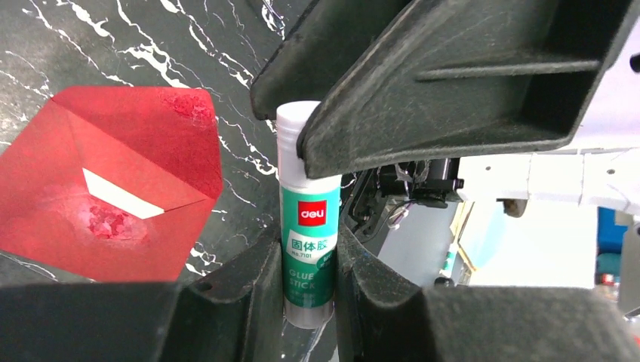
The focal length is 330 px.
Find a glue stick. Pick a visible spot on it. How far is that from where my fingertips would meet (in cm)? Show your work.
Where the fingertips would meet: pixel (308, 223), depth ≈ 14.9 cm
Glue stick: pixel (309, 196), depth ≈ 10.0 cm
Ahead = object depth - fingertip depth = 10.0 - 14.9 = -4.9 cm
Right of the fingertips ≈ 0.1 cm
Down from the fingertips ≈ -1.4 cm
Straight-line distance = √(ahead² + right² + down²) = √((-4.9)² + 0.1² + (-1.4)²) = 5.1 cm
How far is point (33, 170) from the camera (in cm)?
23.8
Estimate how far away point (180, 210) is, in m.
0.319
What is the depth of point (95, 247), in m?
0.266
